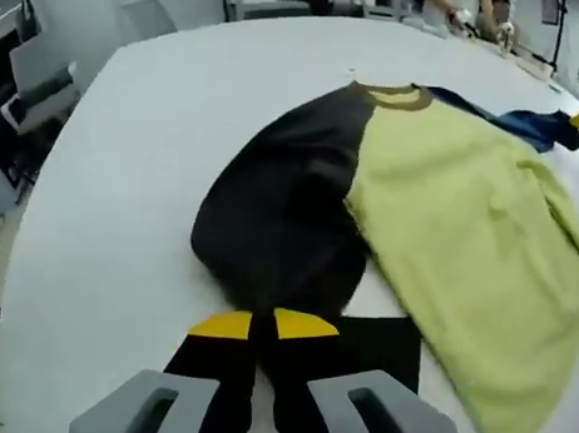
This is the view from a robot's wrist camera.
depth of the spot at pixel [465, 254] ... 17.0 centimeters
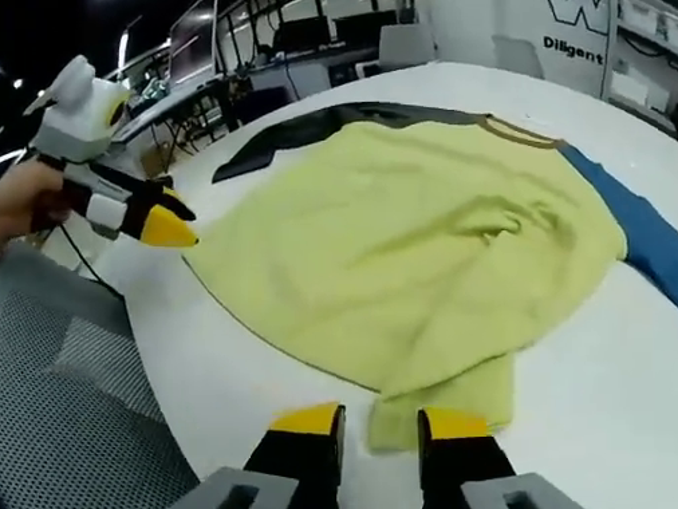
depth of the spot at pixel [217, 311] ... 18.7 centimeters
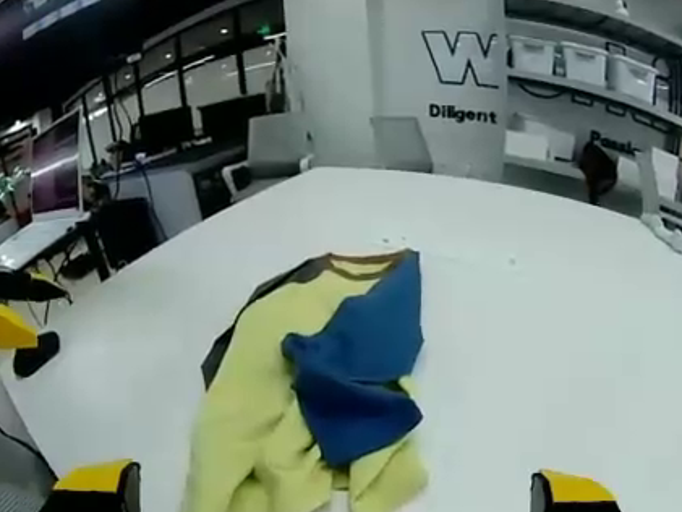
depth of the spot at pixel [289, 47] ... 236.8 centimeters
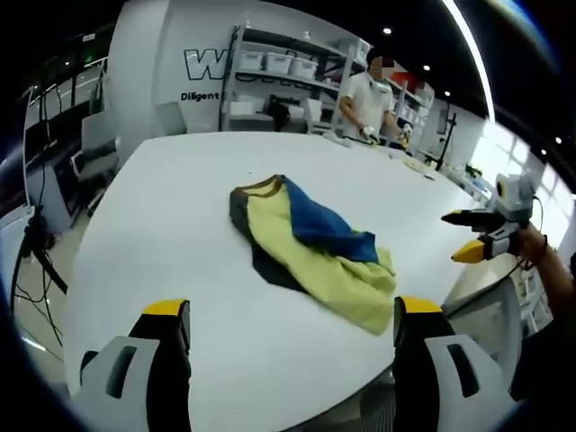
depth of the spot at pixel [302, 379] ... 16.8 centimeters
